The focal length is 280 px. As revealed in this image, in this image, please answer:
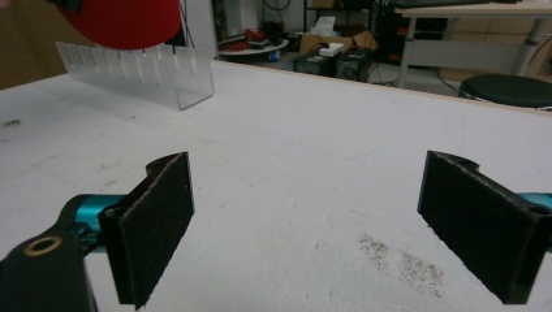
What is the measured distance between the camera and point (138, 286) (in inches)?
2.58

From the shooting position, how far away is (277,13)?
3454 millimetres

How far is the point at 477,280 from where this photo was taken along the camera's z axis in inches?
6.38

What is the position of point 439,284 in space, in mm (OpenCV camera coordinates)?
(94, 74, 161)

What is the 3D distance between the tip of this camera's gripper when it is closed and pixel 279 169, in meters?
0.147

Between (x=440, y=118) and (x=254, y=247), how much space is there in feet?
0.905

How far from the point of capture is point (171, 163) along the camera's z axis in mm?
87

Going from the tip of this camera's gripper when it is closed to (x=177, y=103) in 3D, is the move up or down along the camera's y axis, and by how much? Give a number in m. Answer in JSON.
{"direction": "up", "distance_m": 0.076}

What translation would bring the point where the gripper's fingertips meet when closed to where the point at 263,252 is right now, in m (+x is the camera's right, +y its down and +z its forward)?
(-0.017, 0.057, 0.072)

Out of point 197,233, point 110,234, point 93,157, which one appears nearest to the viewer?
point 110,234

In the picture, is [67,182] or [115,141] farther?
[115,141]

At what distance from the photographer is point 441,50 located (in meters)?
1.623

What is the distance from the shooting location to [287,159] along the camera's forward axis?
274 mm

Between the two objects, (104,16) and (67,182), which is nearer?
(67,182)

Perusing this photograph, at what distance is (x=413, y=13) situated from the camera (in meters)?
1.218

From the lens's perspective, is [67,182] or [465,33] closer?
[67,182]

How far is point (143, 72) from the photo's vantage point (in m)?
0.381

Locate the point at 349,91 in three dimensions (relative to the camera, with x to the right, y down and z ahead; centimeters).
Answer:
(10.8, -9.4, 41.6)

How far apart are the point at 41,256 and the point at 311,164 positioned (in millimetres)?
225

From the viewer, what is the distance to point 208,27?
2.354 meters

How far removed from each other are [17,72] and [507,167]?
2104mm

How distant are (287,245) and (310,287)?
0.109 feet

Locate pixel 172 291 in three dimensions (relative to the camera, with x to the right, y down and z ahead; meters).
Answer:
(-0.060, 0.079, 0.164)

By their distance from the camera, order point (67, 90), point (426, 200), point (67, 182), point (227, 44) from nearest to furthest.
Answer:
1. point (426, 200)
2. point (67, 182)
3. point (67, 90)
4. point (227, 44)

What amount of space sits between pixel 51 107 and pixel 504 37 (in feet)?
7.550

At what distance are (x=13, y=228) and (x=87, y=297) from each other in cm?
23.8

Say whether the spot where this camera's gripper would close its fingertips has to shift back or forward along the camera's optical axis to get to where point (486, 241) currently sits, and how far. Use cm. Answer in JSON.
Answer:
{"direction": "back", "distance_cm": 4.2}
